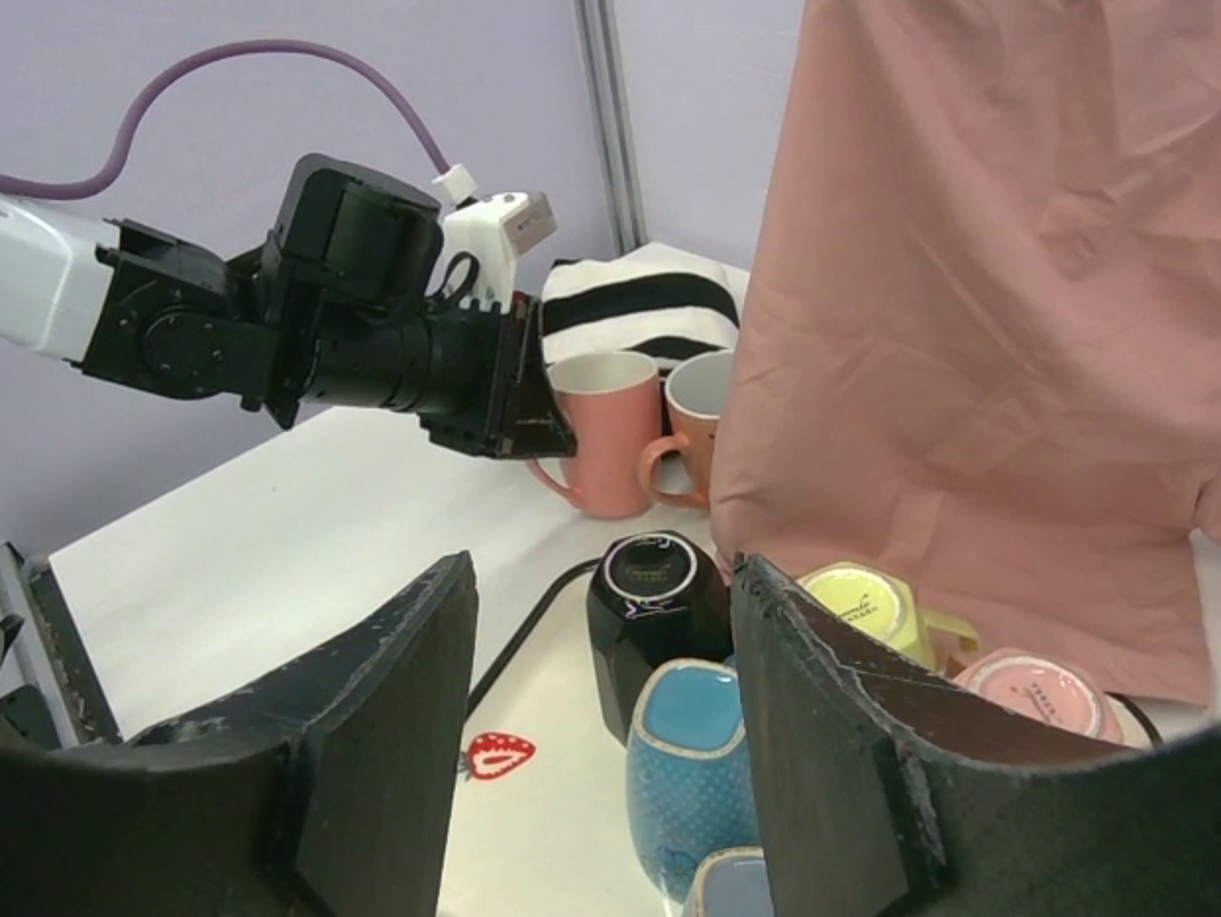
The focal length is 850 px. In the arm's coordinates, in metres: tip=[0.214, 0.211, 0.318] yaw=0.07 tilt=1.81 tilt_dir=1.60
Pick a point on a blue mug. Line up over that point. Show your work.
Blue mug: at (686, 741)
Spot straight below the gripper: below the image
Error right in the image: about 0.001 m
Error up in the image: about 0.105 m
Image right, in the arm's axes = (cos(yaw), sin(yaw)) = (cos(0.07), sin(0.07)) = (0.998, 0.070)
Image up, in the arm's axes = (-sin(yaw), cos(yaw)) = (-0.070, 0.998)
Move = error right * image right + error up * image up = 0.001 * (0.998, 0.070) + 0.105 * (-0.070, 0.998) = (-0.006, 0.105) m
New position = tip + move = (0.214, 0.211) + (-0.006, 0.105) = (0.208, 0.316) m
Length of the move = sqrt((-0.006)^2 + 0.105^2) = 0.105 m
Lined up to begin with (within 0.02 m)? 0.105 >= 0.02, so no
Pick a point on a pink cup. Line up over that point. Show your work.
Pink cup: at (617, 432)
Spot straight below the gripper: below the image
Error right in the image: about -0.027 m
Error up in the image: about 0.354 m
Image right, in the arm's axes = (cos(yaw), sin(yaw)) = (cos(0.07), sin(0.07)) = (0.998, 0.070)
Image up, in the arm's axes = (-sin(yaw), cos(yaw)) = (-0.070, 0.998)
Move = error right * image right + error up * image up = -0.027 * (0.998, 0.070) + 0.354 * (-0.070, 0.998) = (-0.052, 0.351) m
New position = tip + move = (0.214, 0.211) + (-0.052, 0.351) = (0.162, 0.562) m
Length of the move = sqrt((-0.052)^2 + 0.351^2) = 0.355 m
Lined up to begin with (within 0.02 m)? 0.355 >= 0.02, so no
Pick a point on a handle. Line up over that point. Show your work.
Handle: at (674, 442)
Spot straight below the gripper: below the image
Error right in the image: about 0.009 m
Error up in the image: about 0.347 m
Image right, in the arm's axes = (cos(yaw), sin(yaw)) = (cos(0.07), sin(0.07)) = (0.998, 0.070)
Image up, in the arm's axes = (-sin(yaw), cos(yaw)) = (-0.070, 0.998)
Move = error right * image right + error up * image up = 0.009 * (0.998, 0.070) + 0.347 * (-0.070, 0.998) = (-0.015, 0.347) m
New position = tip + move = (0.214, 0.211) + (-0.015, 0.347) = (0.199, 0.558) m
Length of the move = sqrt((-0.015)^2 + 0.347^2) = 0.347 m
Lined up to begin with (within 0.02 m)? 0.347 >= 0.02, so no
